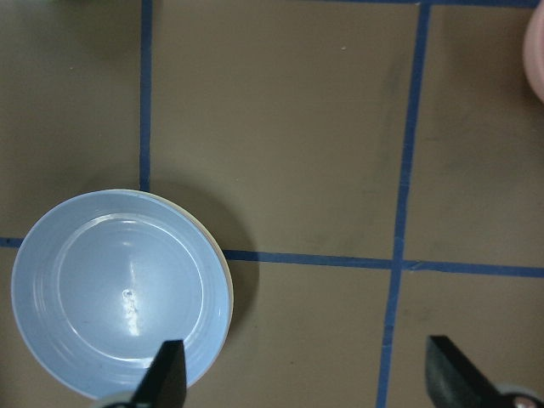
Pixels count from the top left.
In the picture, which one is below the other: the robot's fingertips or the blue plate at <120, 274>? the robot's fingertips
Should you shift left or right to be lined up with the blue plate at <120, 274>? left
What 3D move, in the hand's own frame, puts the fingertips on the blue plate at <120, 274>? left by 16.8cm, down by 4.0cm and forward by 23.7cm
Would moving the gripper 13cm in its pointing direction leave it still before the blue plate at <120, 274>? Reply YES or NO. YES
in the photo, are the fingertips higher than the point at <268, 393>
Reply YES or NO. YES
